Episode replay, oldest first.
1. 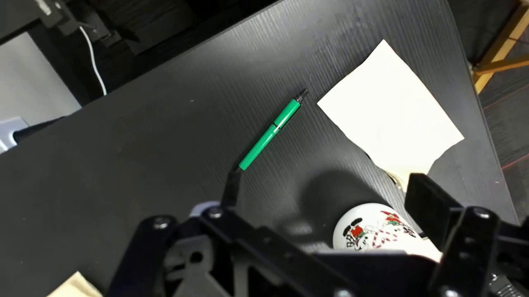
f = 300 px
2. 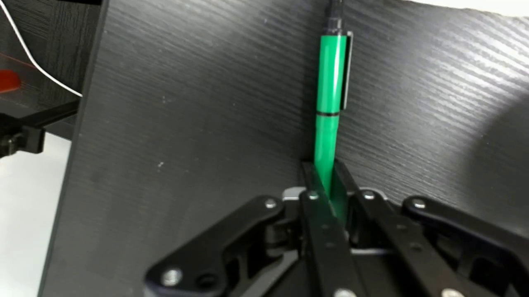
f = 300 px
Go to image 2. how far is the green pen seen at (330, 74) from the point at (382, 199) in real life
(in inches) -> About 2.4 inches apart.
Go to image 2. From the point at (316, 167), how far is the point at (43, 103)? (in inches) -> Roughly 47.6 inches in a straight line.
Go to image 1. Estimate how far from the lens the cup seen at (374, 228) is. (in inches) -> Roughly 13.3 inches.
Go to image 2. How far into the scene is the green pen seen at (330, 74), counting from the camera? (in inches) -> Depth: 5.5 inches.
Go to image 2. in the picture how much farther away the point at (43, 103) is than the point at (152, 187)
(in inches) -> It's 34.6 inches deeper.
